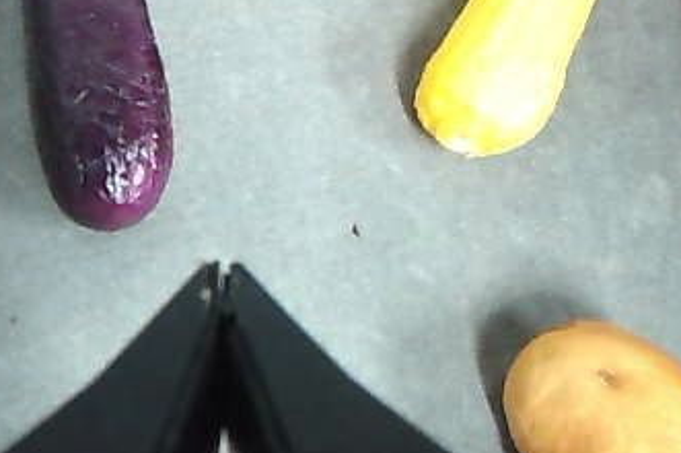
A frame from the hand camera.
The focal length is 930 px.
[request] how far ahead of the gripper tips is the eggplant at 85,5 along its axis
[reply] 16.2 cm
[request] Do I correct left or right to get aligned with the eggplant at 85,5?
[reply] Left
